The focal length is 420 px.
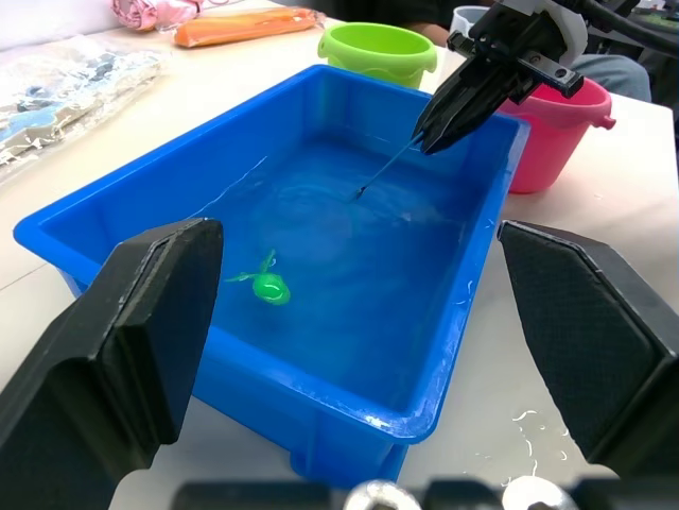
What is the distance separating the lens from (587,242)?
7.2 cm

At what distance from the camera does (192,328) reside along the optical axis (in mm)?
76

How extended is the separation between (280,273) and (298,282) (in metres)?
0.013

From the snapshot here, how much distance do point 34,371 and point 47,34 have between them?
0.724m

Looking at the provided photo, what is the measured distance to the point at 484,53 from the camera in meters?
0.252

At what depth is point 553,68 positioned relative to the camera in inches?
9.12

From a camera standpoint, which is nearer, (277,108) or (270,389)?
(270,389)

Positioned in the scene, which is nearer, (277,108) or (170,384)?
(170,384)

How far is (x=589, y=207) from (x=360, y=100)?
9.32 inches

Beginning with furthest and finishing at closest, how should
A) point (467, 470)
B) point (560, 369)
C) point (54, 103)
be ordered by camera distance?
point (54, 103), point (467, 470), point (560, 369)

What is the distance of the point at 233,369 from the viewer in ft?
0.469

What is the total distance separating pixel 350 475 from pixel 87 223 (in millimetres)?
171

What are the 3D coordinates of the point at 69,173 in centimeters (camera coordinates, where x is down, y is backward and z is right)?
(-6.9, -36.1, -23.5)

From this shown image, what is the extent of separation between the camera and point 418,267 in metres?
0.286

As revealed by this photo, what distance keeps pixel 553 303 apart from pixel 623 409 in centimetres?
2.1

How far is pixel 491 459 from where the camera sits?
201 mm

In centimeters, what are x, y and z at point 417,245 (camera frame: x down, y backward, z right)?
(-0.5, -30.1, 5.6)

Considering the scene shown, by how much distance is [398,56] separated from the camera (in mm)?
386

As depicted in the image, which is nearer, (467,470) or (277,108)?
(467,470)

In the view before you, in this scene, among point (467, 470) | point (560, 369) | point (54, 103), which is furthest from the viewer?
point (54, 103)

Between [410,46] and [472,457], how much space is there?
411 millimetres

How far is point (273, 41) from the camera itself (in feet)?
2.225

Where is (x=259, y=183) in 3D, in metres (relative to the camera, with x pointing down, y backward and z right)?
(-0.056, -0.340, -0.065)
